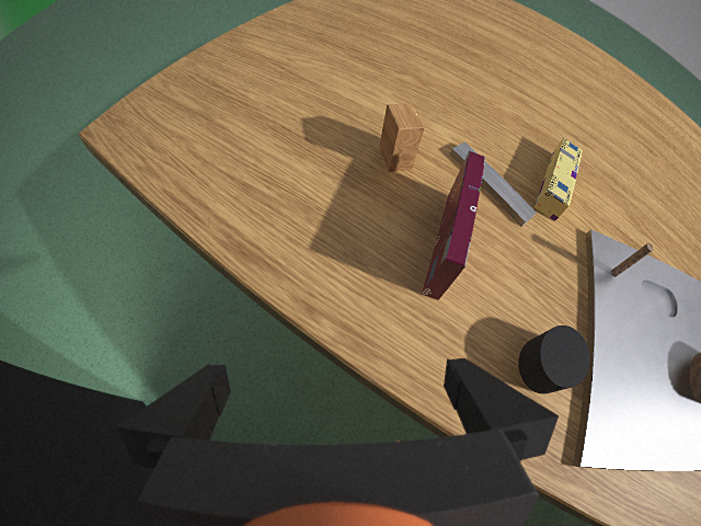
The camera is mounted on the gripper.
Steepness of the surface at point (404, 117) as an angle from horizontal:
0 degrees
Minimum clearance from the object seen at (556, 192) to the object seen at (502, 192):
1.0 centimetres
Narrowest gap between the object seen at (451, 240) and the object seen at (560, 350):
7.2 centimetres
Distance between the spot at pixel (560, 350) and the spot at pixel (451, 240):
10.5 centimetres
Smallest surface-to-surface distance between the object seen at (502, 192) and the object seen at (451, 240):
2.9 centimetres
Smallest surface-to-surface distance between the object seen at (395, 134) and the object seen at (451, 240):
3.8 centimetres
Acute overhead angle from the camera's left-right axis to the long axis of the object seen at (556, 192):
56 degrees
